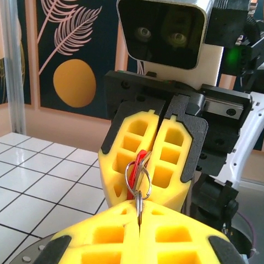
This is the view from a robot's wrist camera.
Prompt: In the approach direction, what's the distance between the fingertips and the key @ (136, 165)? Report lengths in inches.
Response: roughly 0.9 inches

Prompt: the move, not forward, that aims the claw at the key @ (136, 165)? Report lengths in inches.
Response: left by 0.0 inches and up by 0.3 inches

